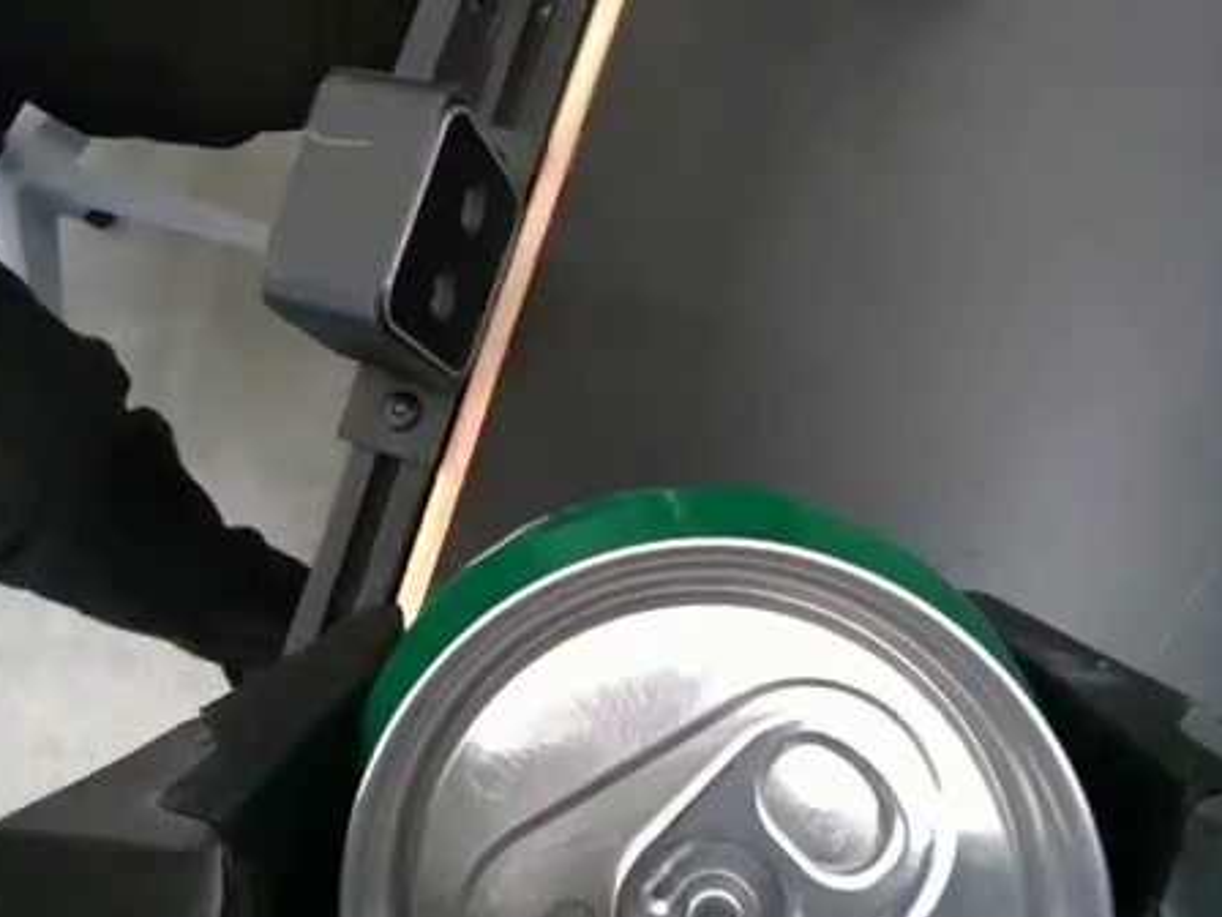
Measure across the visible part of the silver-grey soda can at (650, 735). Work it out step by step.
Real size ≈ 5.3 cm
Edges: (372, 735), (1051, 735)
Size in pixels = 1051 - 372 = 679 px
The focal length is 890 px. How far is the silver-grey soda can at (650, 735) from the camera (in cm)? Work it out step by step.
Depth = focal length · real size / size in pixels = 890 · 5.3 / 679 = 6.9 cm
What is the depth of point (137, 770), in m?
0.07
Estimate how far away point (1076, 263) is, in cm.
17.4
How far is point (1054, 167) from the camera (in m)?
0.18
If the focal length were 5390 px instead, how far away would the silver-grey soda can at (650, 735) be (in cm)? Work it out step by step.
Depth = focal length · real size / size in pixels = 5390 · 5.3 / 679 = 42.1 cm
